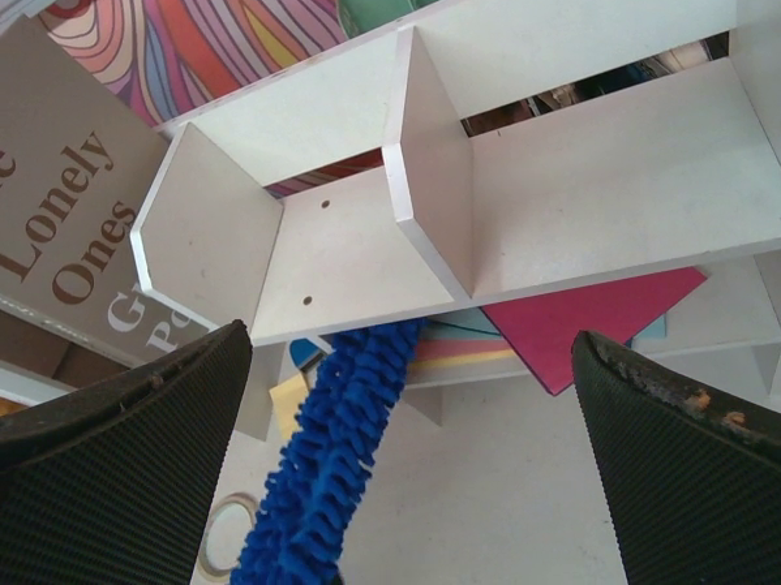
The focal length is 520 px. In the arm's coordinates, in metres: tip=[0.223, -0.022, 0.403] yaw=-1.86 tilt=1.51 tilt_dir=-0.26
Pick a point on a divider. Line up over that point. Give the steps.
Divider: pixel (427, 147)
Where the gripper would land: (540, 469)
Error right in the picture ≈ -0.024 m
Error up in the picture ≈ 0.164 m
Picture right, in the arm's axes = (cos(yaw), sin(yaw)) = (cos(-1.86), sin(-1.86)) = (-0.285, -0.958)
Picture up, in the arm's axes = (-sin(yaw), cos(yaw)) = (0.958, -0.285)
Move = error right · picture right + error up · picture up = -0.024 · (-0.285, -0.958) + 0.164 · (0.958, -0.285) = (0.164, -0.024) m
Goal = tip + move = (0.223, -0.022) + (0.164, -0.024) = (0.387, -0.046) m
Distance to move = √(0.164² + (-0.024)²) = 0.166 m
Lined up before the move (within 0.02 m)? 0.166 ≥ 0.02, so no
